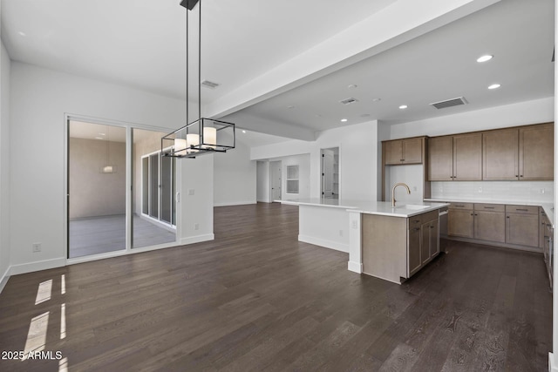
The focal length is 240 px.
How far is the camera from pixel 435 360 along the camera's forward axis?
1726 mm

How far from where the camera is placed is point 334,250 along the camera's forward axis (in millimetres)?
4383

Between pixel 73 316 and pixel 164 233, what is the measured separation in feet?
9.31

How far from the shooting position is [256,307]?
2451 millimetres

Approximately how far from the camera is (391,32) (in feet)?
7.28

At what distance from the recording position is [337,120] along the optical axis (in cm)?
621

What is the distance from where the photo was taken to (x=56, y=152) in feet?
11.8

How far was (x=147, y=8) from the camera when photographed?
7.59 feet

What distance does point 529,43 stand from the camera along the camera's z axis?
108 inches

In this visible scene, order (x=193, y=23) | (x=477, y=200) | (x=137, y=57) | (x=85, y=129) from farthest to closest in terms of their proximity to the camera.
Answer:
(x=477, y=200) → (x=85, y=129) → (x=137, y=57) → (x=193, y=23)

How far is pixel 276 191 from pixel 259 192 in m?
1.10

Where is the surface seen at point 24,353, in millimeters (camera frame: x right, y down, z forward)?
(-1880, 1238, 1805)

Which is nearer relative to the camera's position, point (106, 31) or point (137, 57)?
point (106, 31)

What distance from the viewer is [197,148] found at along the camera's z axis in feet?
8.32

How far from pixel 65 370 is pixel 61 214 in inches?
112

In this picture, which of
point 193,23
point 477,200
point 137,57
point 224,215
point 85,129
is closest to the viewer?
point 193,23

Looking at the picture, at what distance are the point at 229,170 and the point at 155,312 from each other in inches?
394

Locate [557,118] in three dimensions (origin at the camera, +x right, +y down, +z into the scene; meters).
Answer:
(1.75, -0.42, 1.53)

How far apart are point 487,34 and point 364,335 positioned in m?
3.25

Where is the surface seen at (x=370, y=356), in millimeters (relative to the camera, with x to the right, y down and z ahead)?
(662, 1229, 1755)

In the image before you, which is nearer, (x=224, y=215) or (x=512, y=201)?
(x=512, y=201)

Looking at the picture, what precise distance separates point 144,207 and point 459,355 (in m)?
5.44

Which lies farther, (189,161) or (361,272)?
(189,161)
